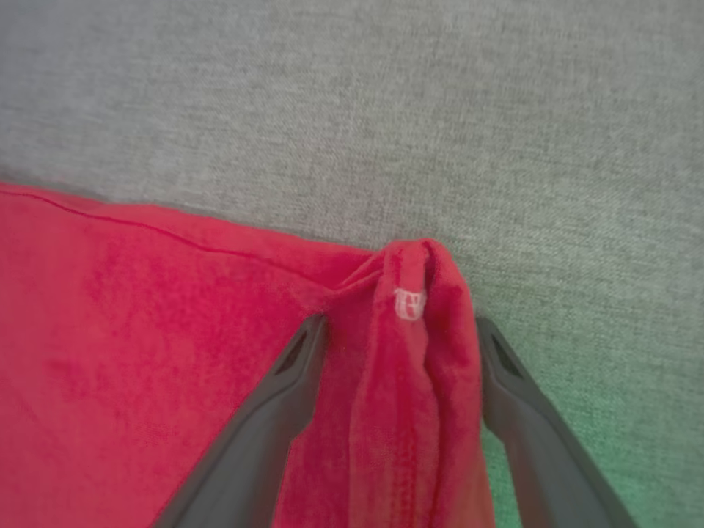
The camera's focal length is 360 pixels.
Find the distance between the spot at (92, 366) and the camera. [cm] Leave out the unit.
11.0
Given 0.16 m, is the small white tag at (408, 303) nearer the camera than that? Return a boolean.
true
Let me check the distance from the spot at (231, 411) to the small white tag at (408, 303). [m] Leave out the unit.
0.058
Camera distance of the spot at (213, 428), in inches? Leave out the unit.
4.0
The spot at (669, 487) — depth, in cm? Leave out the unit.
8.1
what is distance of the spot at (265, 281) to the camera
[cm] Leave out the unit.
10.4
